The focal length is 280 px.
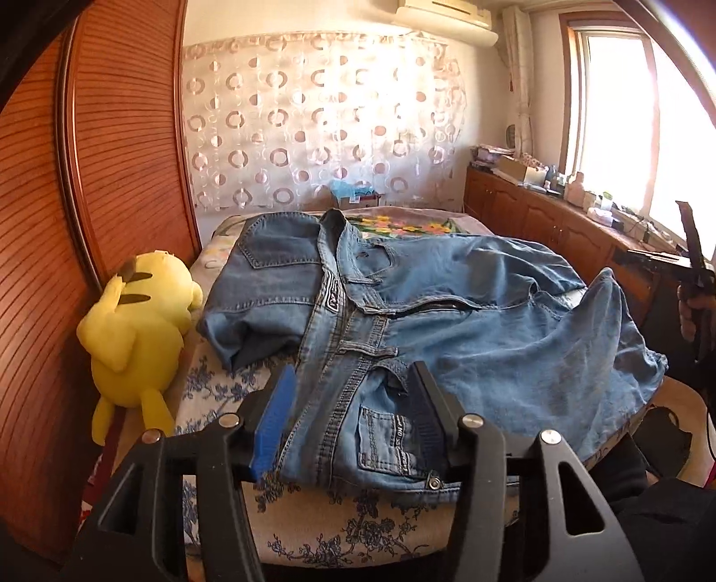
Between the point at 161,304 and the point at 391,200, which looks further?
the point at 391,200

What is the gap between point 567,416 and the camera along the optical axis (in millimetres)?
192

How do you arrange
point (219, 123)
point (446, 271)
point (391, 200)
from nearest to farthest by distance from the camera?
1. point (446, 271)
2. point (219, 123)
3. point (391, 200)

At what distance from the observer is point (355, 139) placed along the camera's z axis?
1.891m

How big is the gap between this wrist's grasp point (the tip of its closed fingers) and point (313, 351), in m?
0.147

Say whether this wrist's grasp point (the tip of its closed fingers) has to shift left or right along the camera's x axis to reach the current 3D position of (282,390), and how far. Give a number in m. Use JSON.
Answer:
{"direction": "left", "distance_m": 0.026}

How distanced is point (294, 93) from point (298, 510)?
7.340 feet

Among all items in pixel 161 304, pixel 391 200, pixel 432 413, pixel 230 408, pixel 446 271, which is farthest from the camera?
pixel 391 200

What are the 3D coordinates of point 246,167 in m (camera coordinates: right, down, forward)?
(-0.813, -1.029, 1.848)

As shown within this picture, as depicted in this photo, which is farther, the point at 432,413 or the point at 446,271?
the point at 446,271

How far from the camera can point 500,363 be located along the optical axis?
9.97 inches

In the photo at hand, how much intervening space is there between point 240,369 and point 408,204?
88.09 inches

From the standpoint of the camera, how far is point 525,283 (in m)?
0.360

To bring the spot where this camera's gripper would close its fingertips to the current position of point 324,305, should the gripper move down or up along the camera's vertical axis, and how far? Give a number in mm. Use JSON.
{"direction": "up", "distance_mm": 29}

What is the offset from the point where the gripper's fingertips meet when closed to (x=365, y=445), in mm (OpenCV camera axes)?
(10, 72, 53)

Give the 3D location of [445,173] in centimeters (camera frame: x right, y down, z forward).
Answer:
(81.4, -109.7, 210.2)

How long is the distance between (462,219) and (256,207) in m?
1.553

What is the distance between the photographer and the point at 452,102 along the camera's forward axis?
5.747ft

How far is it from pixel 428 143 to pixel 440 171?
268 millimetres

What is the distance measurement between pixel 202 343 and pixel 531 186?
2060 mm

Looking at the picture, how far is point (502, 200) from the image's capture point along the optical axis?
1.762 meters

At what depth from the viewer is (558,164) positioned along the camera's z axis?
1464 millimetres

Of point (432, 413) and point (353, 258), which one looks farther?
point (353, 258)

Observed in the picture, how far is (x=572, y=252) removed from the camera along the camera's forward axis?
122.0 centimetres

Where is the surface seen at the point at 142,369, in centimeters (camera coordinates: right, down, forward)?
(-40.6, 13.4, 41.2)

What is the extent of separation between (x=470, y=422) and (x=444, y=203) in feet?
8.170

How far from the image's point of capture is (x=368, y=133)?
187.4 centimetres
